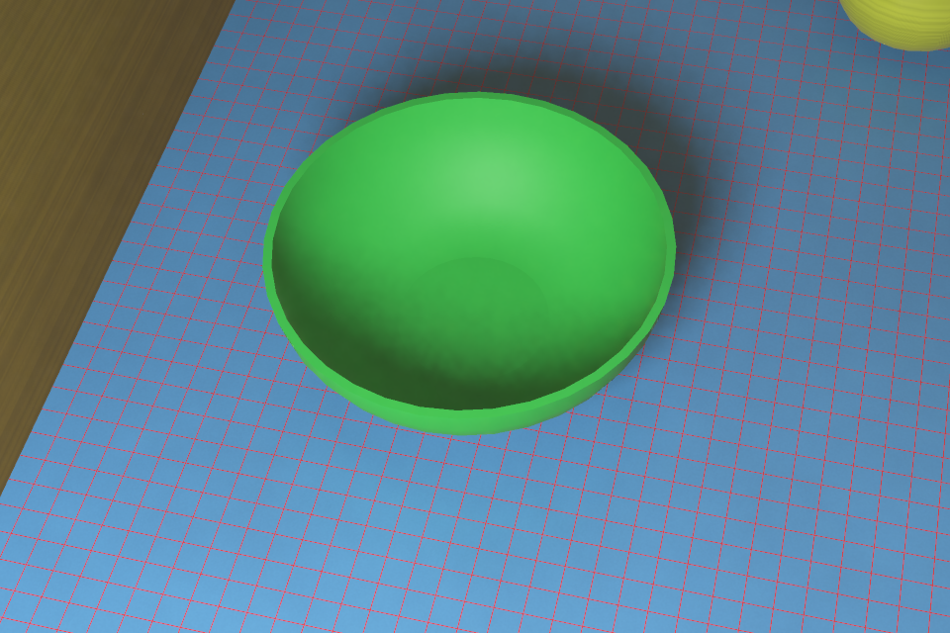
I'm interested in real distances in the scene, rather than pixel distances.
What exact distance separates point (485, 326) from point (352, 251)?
0.180 feet

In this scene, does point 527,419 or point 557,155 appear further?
point 557,155

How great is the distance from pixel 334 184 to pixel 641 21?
163 millimetres

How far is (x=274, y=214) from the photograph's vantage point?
0.522m

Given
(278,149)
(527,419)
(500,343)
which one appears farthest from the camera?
(278,149)

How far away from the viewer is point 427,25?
2.091ft

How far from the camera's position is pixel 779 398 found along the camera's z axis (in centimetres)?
52.7

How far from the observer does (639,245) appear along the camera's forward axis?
53.3 cm

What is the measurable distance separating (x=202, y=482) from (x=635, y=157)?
182mm

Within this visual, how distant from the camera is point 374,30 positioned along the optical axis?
25.07 inches

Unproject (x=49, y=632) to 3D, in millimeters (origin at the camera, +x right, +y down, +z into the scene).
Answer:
(-133, 99, 487)

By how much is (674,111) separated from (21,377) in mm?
264

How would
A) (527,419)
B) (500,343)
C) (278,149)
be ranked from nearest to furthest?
1. (527,419)
2. (500,343)
3. (278,149)

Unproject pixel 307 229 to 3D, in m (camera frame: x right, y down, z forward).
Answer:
(-0.058, -0.030, 0.539)

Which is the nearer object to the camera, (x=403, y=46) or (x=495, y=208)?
(x=495, y=208)

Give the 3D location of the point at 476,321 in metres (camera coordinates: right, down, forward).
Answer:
(0.001, 0.002, 0.545)

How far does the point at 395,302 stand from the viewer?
55.1cm

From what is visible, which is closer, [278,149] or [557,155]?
[557,155]

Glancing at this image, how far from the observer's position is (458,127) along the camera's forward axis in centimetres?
55.8

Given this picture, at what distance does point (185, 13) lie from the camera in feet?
1.967

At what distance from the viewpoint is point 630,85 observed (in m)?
0.613

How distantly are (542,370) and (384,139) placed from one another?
10.1 cm

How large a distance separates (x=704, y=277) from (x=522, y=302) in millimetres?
67
